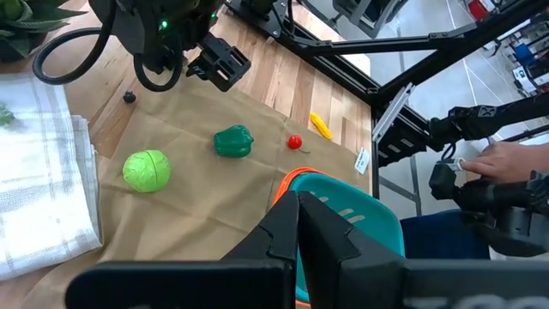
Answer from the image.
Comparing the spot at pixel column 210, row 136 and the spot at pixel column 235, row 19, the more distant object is the spot at pixel column 235, row 19.
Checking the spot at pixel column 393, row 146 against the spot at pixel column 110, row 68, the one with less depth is the spot at pixel column 110, row 68.
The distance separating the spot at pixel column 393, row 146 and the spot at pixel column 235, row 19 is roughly 21.7 in.
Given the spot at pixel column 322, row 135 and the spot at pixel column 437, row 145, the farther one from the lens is the spot at pixel column 437, row 145.
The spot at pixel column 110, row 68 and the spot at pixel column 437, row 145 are 32.4 in apart.
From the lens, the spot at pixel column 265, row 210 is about 16.5 in away.
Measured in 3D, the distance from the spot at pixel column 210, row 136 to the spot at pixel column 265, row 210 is 5.4 in.
